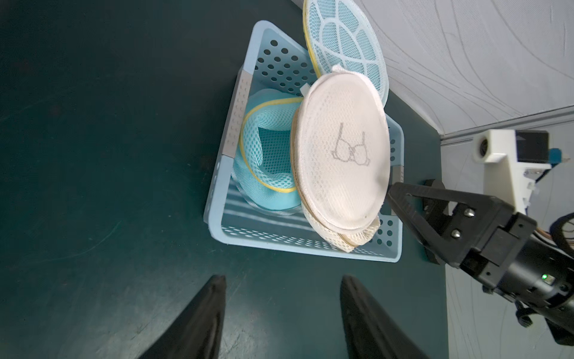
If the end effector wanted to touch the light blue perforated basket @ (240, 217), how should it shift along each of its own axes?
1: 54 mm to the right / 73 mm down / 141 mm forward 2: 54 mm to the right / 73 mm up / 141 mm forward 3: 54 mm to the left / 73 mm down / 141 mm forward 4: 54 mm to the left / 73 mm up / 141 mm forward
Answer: 3: 54 mm to the left / 73 mm down / 141 mm forward
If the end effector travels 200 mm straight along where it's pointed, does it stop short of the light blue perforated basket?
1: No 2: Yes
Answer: 1: No
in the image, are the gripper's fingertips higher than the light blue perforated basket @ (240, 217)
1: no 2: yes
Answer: 1: no
